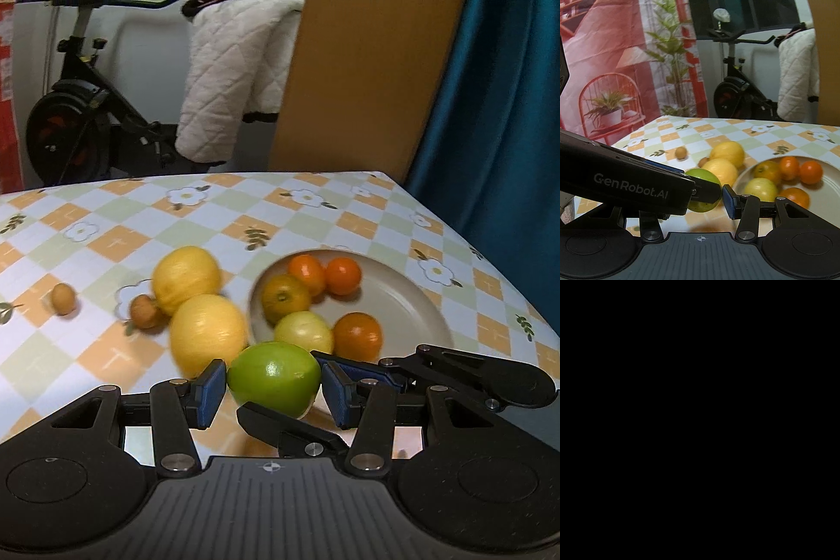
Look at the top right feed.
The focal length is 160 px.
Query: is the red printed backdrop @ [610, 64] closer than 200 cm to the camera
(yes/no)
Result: Yes
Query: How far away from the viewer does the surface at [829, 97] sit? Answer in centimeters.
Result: About 45.6 cm
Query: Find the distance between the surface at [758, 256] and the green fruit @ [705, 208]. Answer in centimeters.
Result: About 9.4 cm
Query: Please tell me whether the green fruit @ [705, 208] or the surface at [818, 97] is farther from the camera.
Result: The surface at [818, 97]
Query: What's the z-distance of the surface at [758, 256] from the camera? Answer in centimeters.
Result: About 4.1 cm
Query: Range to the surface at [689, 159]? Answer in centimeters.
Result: About 35.4 cm
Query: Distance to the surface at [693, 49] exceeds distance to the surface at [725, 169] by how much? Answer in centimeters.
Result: About 83.9 cm
